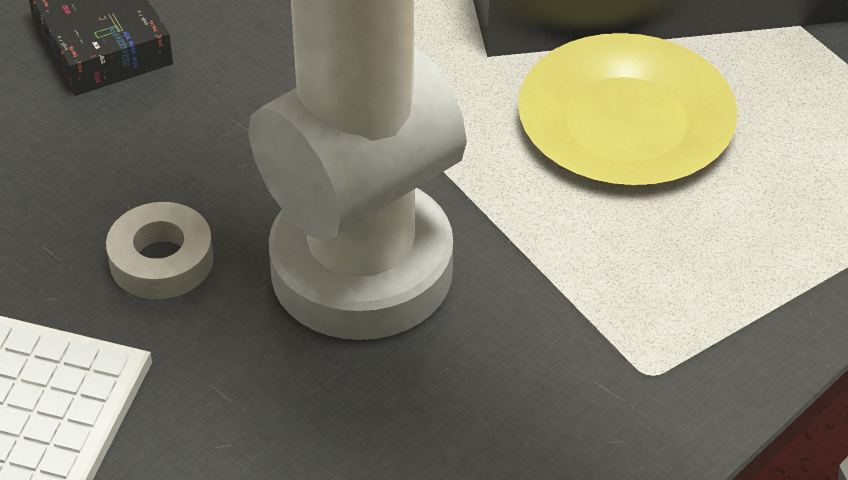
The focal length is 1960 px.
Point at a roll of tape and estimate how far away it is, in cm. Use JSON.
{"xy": [162, 270], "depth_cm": 120.8}
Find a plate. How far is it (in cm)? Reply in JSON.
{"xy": [627, 109], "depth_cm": 132.2}
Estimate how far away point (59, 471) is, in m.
1.108
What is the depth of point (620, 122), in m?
1.314
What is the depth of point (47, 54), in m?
1.369
